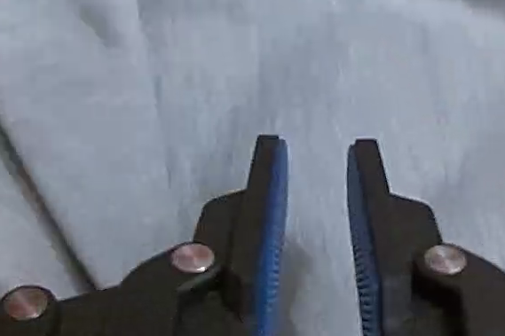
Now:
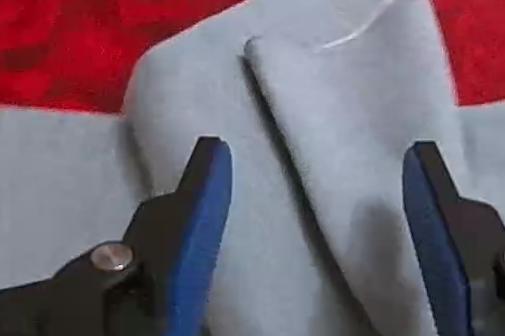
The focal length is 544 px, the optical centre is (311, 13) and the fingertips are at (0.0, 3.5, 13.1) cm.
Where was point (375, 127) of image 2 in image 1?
out of view
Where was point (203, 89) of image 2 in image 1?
out of view
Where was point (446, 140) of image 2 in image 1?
out of view
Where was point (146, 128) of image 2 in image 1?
out of view
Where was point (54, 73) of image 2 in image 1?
out of view
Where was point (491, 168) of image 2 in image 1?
[182, 10]
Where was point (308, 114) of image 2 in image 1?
out of view
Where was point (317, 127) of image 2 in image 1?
out of view
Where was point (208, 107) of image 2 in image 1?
out of view
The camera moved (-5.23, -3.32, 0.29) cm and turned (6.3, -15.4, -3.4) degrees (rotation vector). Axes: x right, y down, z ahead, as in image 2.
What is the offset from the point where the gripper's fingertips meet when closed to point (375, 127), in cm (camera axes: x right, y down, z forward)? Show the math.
Match in image 1: out of view, so can't triangulate
Depth: about 15.2 cm
Right of the camera = (x - centre x) * depth / focal length = (375 - 311) * 15.2 / 544 = 1.8 cm
Down from the camera = (y - centre y) * depth / focal length = (127 - 13) * 15.2 / 544 = 3.2 cm
From the fingertips = (right, down, depth) - fingertips = (1.8, 3.2, 15.2) - (0.0, 3.5, 13.1) = (1.8, -0.3, 2.1) cm
Between the fingers? no
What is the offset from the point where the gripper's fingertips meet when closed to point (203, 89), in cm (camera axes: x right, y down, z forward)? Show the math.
Match in image 1: out of view, so can't triangulate
Depth: about 14.4 cm
Right of the camera = (x - centre x) * depth / focal length = (203 - 311) * 14.4 / 544 = -2.9 cm
Down from the camera = (y - centre y) * depth / focal length = (89 - 13) * 14.4 / 544 = 2.0 cm
From the fingertips = (right, down, depth) - fingertips = (-2.9, 2.0, 14.4) - (0.0, 3.5, 13.1) = (-2.9, -1.5, 1.3) cm
Between the fingers? no
